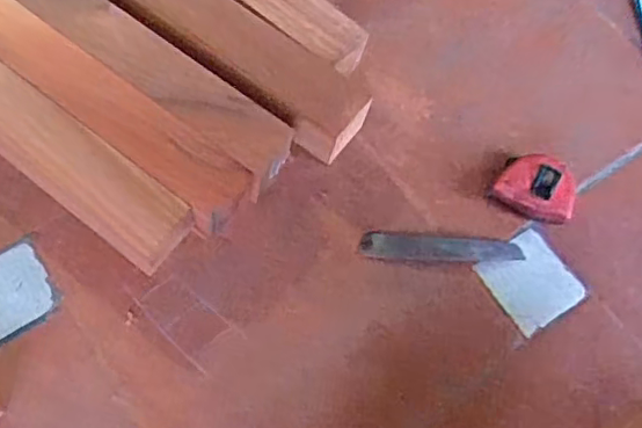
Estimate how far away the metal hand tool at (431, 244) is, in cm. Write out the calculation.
Edge pixels: (359, 244), (522, 251)
True span parallel to the image plane ≈ 14.1 cm
Apparent span = sqrt((522 - 359)^2 + (251 - 244)^2) = 163 px
Focal length ≈ 670 px
Depth = focal length * true span / apparent span = 670 * 14.1 / 163 = 58.0 cm
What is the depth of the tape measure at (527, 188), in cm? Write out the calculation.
Edge pixels: (489, 189), (576, 189)
True span parallel to the image plane ≈ 7.7 cm
Apparent span = 576 - 489 = 87 px
Depth = focal length * true span / apparent span = 670 * 7.7 / 87 = 59.3 cm
